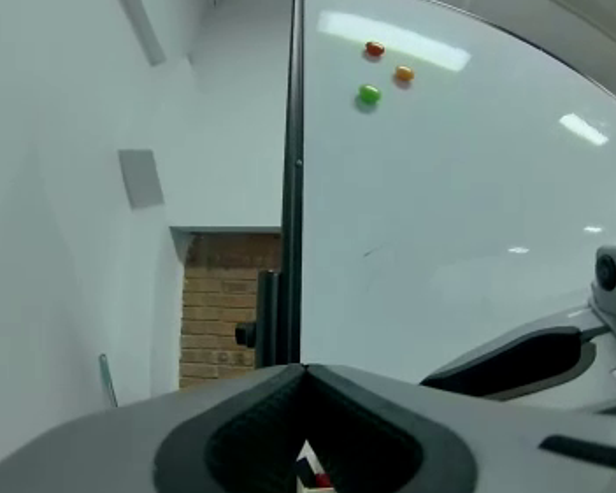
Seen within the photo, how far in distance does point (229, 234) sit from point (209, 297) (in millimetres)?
274

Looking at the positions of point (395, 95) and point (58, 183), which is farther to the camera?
point (58, 183)

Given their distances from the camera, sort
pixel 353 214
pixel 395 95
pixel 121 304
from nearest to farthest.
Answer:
1. pixel 353 214
2. pixel 395 95
3. pixel 121 304

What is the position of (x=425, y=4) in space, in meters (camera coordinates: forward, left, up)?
(0.391, -0.239, 0.484)

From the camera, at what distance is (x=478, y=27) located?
40.0cm

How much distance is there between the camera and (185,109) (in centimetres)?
99.6

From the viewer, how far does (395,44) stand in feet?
1.10

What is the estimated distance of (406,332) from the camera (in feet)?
0.78

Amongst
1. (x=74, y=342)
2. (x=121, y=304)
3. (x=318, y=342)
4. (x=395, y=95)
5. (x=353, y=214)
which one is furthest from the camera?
(x=121, y=304)

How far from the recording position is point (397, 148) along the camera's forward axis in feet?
0.94

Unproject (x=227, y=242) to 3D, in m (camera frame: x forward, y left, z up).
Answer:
(1.080, 0.338, 0.014)

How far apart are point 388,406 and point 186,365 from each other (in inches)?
43.61

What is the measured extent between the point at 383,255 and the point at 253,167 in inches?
35.07

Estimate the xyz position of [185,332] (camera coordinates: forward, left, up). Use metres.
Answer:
(0.978, 0.489, -0.348)

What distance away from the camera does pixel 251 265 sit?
106.8 centimetres

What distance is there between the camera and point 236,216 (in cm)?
98.3

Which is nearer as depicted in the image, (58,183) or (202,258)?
(58,183)

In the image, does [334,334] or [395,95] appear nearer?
[334,334]

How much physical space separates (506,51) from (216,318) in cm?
119.9

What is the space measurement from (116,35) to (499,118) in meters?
1.14

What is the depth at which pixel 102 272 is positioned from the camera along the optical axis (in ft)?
2.41

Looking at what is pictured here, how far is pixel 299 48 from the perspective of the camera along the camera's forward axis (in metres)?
0.31

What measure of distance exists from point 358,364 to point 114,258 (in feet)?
3.02
